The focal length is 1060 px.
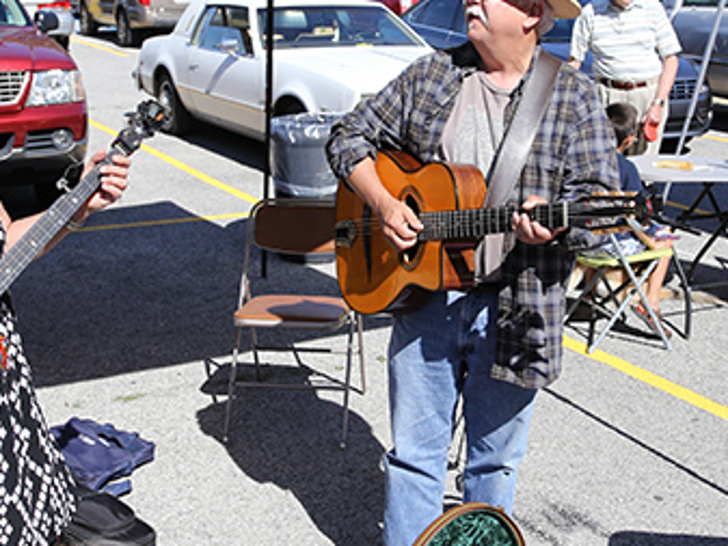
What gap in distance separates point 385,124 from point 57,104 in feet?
16.2

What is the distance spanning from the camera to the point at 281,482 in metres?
4.23

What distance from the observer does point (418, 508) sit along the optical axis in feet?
10.2

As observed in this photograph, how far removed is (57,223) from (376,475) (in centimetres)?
206

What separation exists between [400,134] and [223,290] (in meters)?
3.59

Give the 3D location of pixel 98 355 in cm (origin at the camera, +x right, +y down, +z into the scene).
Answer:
(-135, 41, 544)

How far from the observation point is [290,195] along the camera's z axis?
734cm

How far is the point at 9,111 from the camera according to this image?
23.7ft

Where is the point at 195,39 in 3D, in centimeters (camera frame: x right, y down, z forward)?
(-178, -247, 1116)

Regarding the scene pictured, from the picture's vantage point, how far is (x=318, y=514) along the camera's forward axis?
398cm

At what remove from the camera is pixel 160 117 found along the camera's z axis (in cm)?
277

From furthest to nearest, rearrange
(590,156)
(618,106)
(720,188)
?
1. (720,188)
2. (618,106)
3. (590,156)

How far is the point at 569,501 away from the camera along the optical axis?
4.12 metres

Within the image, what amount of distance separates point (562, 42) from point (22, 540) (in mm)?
9910

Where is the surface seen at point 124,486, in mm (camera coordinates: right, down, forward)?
(-899, 800, 4031)

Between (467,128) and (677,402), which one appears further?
(677,402)

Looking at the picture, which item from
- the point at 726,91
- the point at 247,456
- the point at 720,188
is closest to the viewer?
the point at 247,456

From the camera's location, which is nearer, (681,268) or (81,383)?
(81,383)

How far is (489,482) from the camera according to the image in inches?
124

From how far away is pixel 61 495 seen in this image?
110 inches

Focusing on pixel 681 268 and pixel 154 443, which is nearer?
pixel 154 443

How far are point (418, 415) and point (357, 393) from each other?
2.04 m

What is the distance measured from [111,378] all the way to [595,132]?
306 cm
